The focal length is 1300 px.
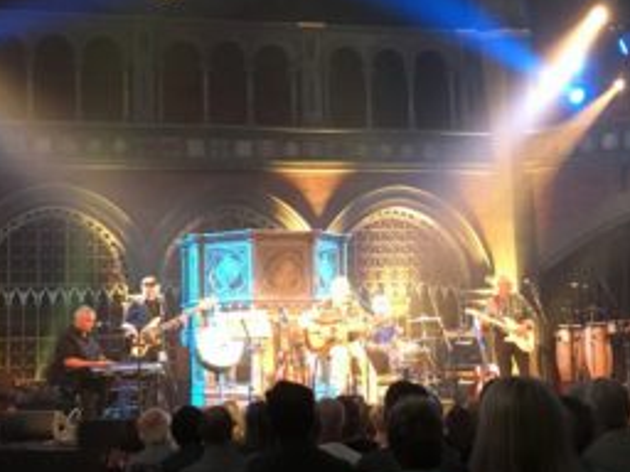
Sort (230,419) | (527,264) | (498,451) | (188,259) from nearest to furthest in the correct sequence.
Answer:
(498,451)
(230,419)
(188,259)
(527,264)

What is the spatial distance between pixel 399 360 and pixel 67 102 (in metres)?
7.38

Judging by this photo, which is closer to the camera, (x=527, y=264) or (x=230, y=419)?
(x=230, y=419)

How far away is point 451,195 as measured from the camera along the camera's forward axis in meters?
21.5

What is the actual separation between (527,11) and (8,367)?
34.7 feet

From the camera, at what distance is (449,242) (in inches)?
846

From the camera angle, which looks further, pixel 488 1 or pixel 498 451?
pixel 488 1

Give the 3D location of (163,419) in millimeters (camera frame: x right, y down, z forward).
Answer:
(-1124, 1358, 9658)

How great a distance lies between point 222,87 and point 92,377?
7.46 metres

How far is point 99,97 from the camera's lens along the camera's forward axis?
21491mm

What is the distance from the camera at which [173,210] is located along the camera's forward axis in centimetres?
2004

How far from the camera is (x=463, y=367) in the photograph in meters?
19.5

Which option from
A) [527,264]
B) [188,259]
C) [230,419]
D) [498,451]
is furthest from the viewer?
[527,264]

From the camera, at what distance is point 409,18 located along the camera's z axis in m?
24.1

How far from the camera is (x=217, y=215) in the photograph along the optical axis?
20.4 meters

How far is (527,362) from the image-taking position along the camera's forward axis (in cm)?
2041

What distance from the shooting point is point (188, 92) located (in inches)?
864

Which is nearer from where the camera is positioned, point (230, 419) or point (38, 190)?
point (230, 419)

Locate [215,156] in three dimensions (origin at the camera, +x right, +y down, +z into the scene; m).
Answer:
(-1.57, -1.26, 20.39)

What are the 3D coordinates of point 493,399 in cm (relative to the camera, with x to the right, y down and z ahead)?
(54, 50, 404)

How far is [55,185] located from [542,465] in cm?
1618

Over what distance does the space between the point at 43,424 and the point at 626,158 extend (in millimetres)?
11259

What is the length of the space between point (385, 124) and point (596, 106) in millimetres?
3596
